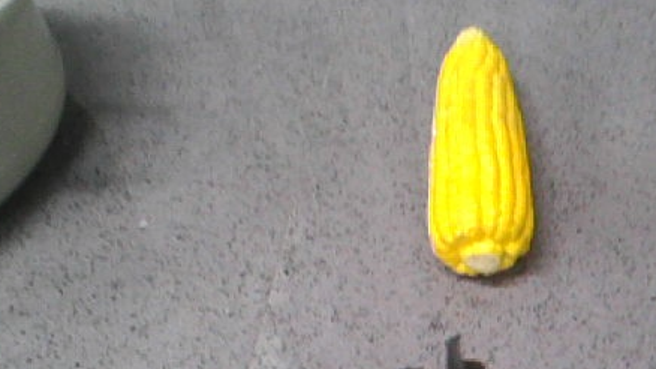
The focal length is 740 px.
Do you know how wide the corn is?
1.9 in
Please tell me the depth of the corn as seen from the camera.
13.5 in
